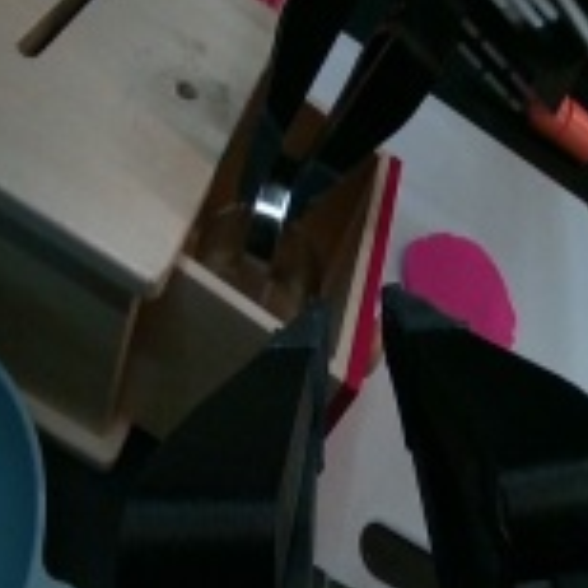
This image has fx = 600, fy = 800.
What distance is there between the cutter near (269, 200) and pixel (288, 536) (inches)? 5.6
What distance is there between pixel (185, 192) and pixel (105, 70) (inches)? 1.8
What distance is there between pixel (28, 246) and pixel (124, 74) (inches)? 2.2
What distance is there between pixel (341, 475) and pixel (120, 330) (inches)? 5.0
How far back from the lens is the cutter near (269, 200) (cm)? 21.3
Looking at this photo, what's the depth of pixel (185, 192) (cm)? 19.4
